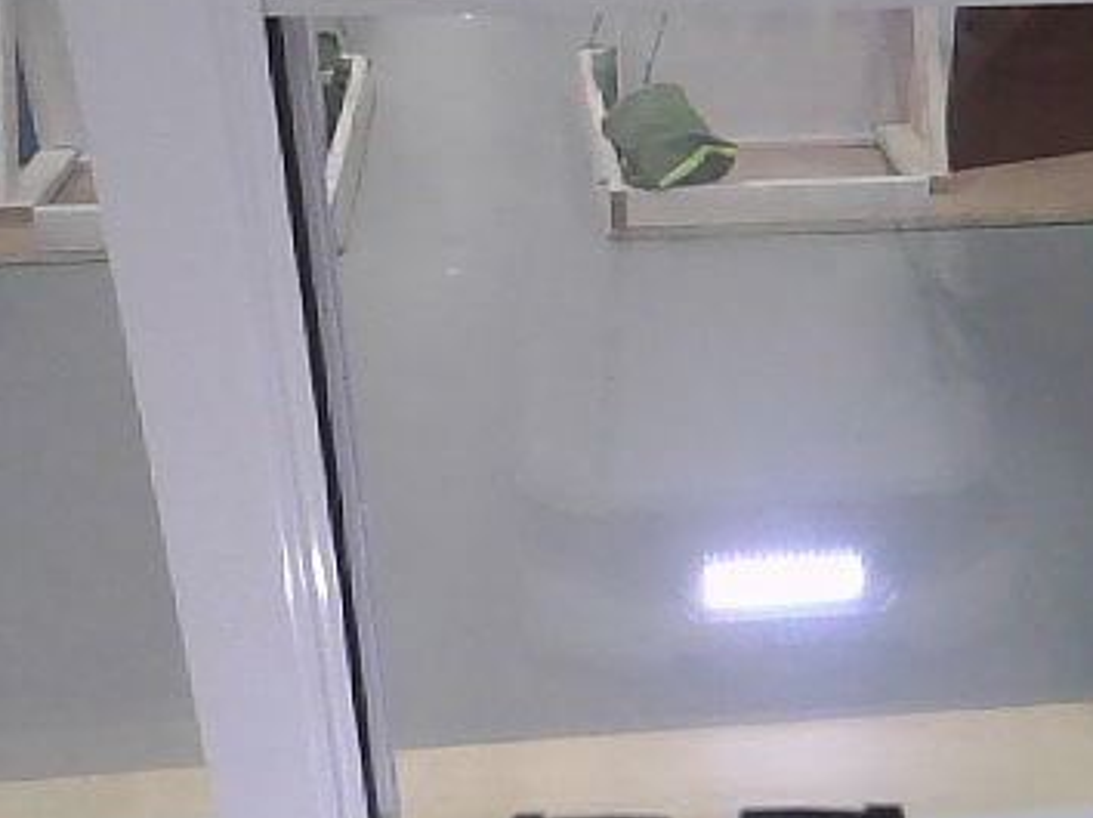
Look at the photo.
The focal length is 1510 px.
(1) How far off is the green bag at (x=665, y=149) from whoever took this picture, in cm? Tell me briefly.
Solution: Relative to the camera, the green bag at (x=665, y=149) sits at a depth of 66.0 cm.
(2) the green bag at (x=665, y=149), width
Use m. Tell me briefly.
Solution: The width across the green bag at (x=665, y=149) works out to 0.049 m.
